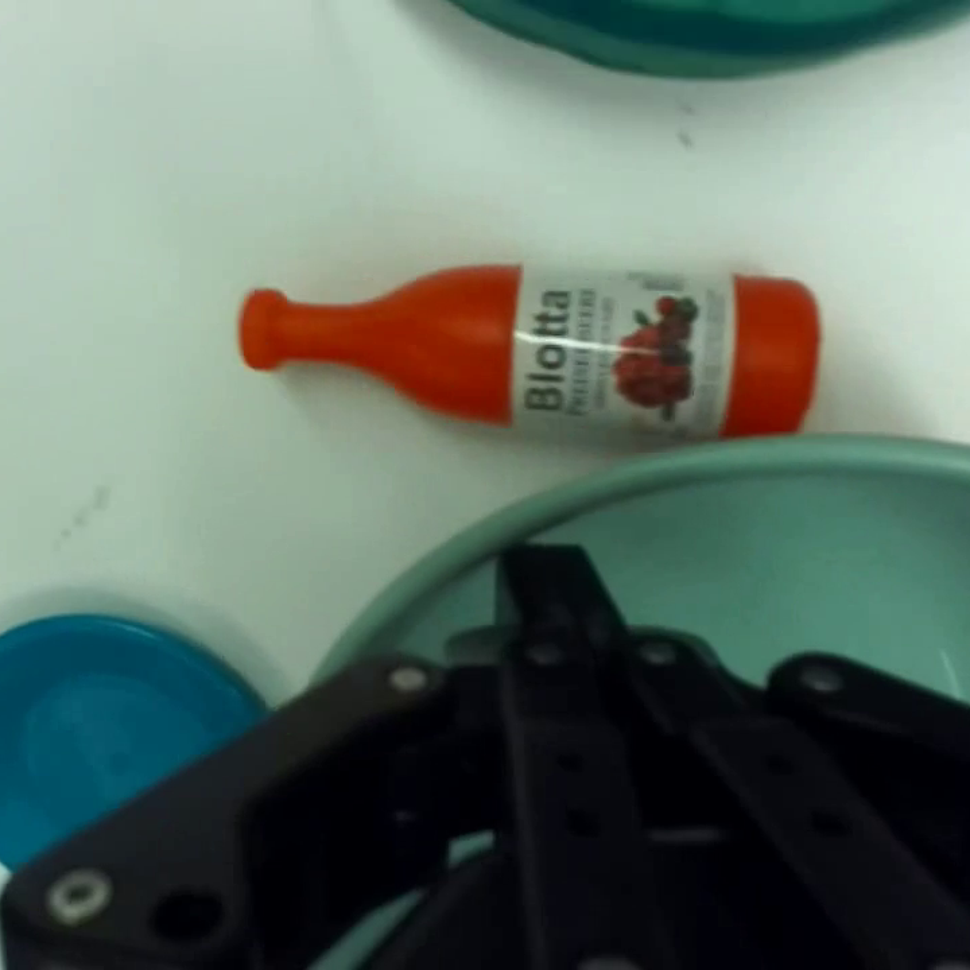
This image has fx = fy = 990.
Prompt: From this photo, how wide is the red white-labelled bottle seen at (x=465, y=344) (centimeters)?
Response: 3.2 centimeters

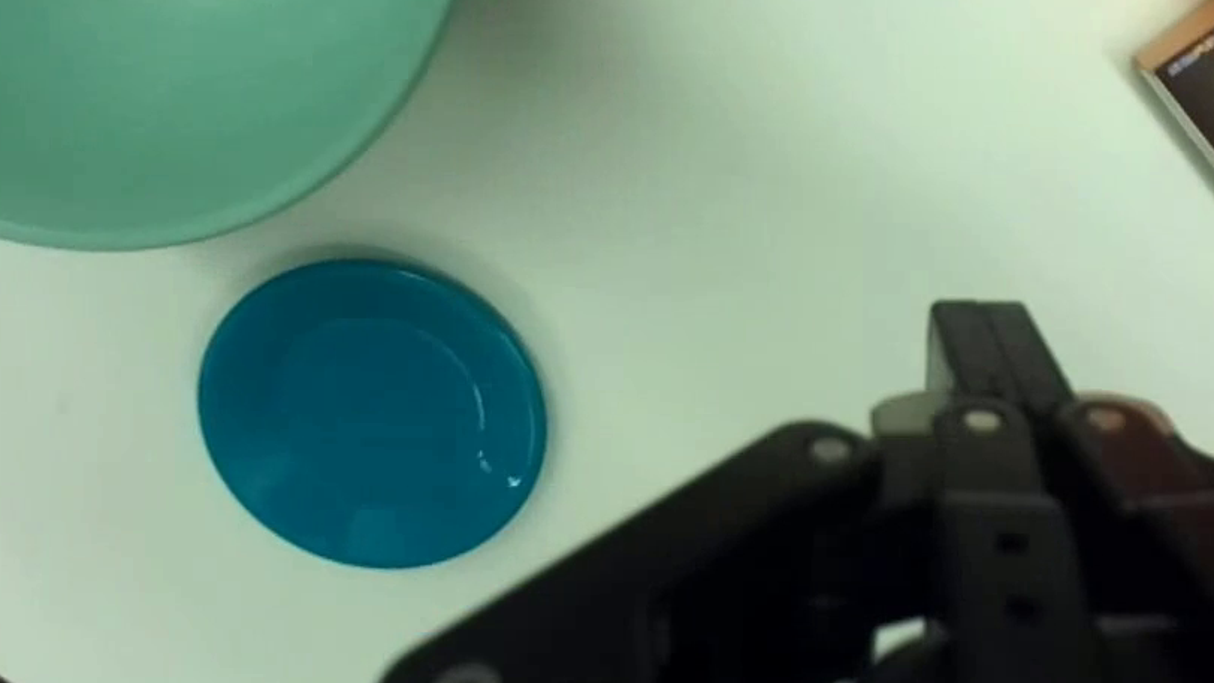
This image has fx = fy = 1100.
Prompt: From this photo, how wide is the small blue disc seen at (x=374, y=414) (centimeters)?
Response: 10.1 centimeters

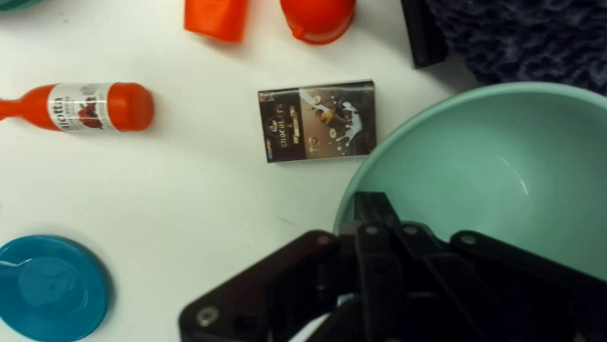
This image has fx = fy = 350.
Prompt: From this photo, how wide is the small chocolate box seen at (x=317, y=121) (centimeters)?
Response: 4.7 centimeters

